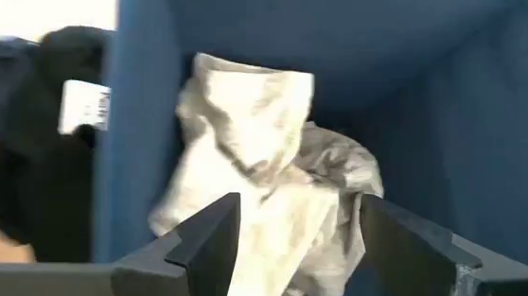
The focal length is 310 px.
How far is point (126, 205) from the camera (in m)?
0.115
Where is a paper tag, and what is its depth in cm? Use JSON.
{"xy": [85, 101], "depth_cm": 26.3}
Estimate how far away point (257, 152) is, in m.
0.197
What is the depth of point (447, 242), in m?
0.067
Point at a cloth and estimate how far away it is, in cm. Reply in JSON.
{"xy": [243, 108], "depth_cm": 19.7}
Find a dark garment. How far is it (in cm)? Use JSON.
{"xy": [37, 190], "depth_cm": 27.7}
